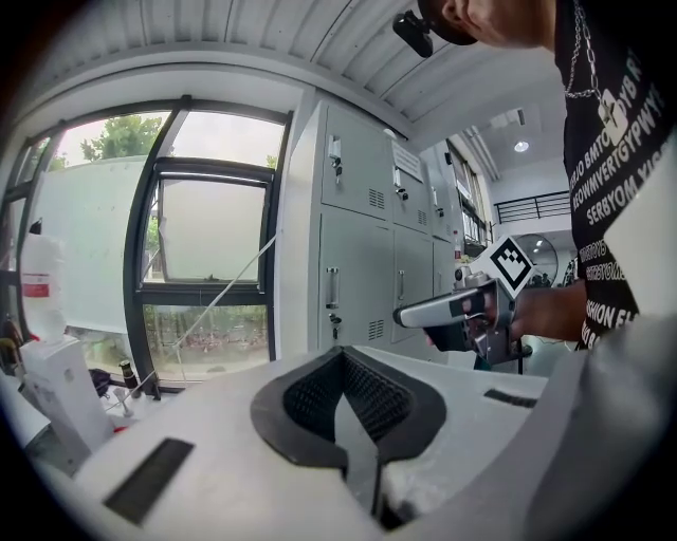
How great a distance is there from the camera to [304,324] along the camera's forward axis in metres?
0.41

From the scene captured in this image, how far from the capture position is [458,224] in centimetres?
105.0

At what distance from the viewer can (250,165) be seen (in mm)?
918

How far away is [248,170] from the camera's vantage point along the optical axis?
2.977ft

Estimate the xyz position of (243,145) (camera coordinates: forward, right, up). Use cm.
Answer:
(95.2, -76.3, 97.4)

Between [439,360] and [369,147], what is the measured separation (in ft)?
3.76

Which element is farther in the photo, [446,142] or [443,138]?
[446,142]

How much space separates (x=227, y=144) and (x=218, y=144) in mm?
75

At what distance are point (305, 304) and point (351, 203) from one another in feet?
1.08

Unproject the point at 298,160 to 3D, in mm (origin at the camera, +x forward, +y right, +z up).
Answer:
(584, -178, 459)

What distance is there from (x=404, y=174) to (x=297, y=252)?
0.57 m

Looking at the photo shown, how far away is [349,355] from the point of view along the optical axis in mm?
97

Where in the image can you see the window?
(211,264)

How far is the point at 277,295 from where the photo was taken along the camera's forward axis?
0.92m

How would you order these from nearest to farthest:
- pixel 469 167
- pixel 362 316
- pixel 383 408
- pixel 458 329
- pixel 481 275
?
pixel 383 408
pixel 481 275
pixel 458 329
pixel 362 316
pixel 469 167

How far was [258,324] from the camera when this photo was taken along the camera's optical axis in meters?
1.02

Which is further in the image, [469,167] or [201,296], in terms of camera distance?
[469,167]

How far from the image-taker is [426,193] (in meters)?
0.71
